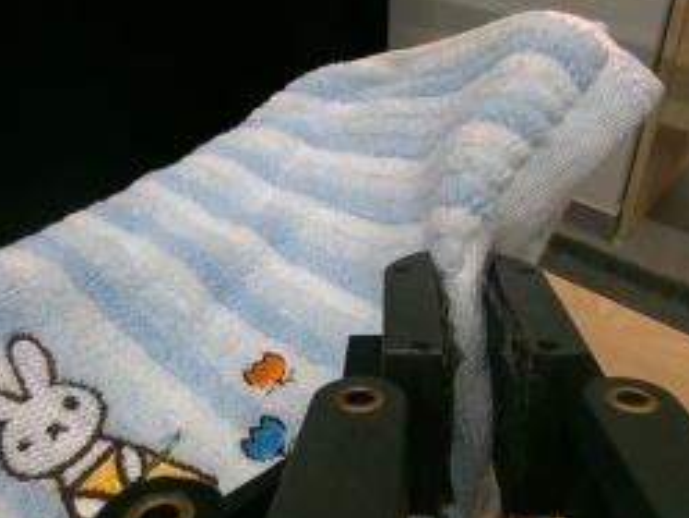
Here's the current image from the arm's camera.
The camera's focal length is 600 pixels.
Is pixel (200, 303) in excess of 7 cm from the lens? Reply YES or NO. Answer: YES.
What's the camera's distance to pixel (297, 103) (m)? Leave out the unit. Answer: 0.178
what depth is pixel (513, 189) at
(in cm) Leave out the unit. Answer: 10.5
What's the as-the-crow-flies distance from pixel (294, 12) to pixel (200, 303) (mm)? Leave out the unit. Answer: 1133
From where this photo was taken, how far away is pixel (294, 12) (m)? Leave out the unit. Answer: 1.149
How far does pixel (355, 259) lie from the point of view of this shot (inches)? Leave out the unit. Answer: 4.9
